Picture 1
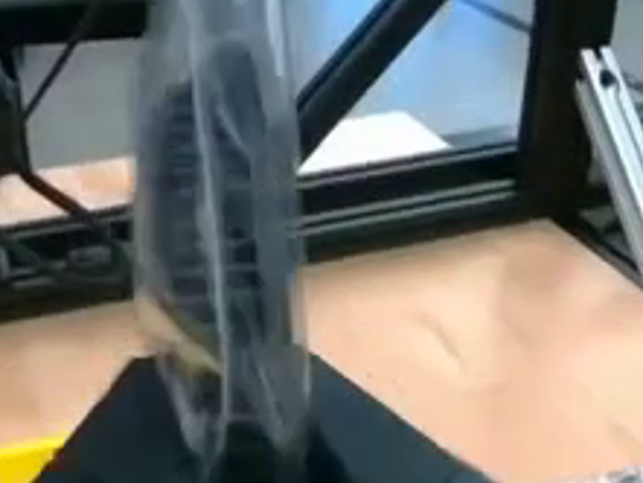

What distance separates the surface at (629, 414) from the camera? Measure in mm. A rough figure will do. 450
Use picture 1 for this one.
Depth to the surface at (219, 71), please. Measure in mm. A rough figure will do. 82
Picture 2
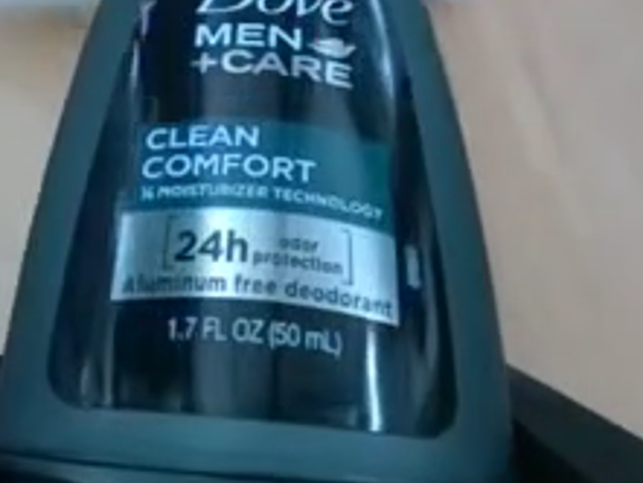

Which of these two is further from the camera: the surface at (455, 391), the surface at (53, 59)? surface at (53, 59)
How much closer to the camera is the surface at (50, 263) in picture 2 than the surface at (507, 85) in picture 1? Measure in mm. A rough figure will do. 2880
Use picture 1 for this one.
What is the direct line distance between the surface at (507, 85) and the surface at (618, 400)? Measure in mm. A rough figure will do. 2591
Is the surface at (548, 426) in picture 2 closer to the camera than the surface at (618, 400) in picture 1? yes
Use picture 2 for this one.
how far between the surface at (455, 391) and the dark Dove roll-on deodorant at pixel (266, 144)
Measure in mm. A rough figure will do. 25
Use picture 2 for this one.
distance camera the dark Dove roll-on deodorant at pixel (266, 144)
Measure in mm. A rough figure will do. 80
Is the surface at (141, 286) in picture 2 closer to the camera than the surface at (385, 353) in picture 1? yes
